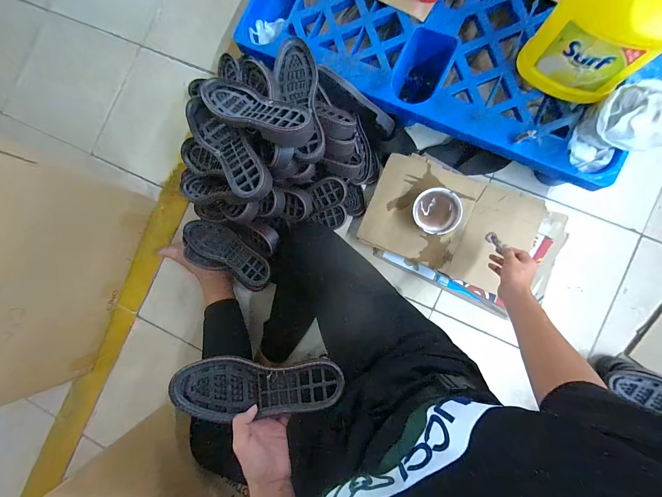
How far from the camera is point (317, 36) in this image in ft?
2.38

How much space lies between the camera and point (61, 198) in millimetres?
633

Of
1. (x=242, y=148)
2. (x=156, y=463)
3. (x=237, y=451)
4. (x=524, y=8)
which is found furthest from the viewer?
(x=524, y=8)

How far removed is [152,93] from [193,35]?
9.71 inches

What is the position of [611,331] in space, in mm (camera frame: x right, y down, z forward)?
(729, 216, 738)

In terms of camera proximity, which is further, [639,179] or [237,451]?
[639,179]

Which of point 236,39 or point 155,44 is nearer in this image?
point 236,39

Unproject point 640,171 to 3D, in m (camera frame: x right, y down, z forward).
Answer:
(0.841, -0.210, 0.772)

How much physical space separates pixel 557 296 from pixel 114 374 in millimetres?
1300

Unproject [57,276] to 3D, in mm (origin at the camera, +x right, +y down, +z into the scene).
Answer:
(-650, 67, 675)

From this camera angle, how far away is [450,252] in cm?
74.2

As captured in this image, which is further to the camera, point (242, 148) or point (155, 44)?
point (155, 44)

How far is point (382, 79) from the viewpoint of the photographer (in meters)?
0.70

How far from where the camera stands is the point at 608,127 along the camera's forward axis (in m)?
0.52

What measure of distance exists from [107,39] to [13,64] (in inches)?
24.73

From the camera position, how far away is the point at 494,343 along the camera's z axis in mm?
739

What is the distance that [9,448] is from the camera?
111.0 cm

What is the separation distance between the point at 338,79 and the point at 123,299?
2.971ft

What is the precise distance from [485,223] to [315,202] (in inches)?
17.34

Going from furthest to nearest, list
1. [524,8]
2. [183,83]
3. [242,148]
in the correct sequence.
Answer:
1. [183,83]
2. [524,8]
3. [242,148]

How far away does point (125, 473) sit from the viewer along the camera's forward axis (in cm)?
56.0

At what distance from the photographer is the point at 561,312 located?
0.75 m

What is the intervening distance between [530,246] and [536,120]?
1.000 ft
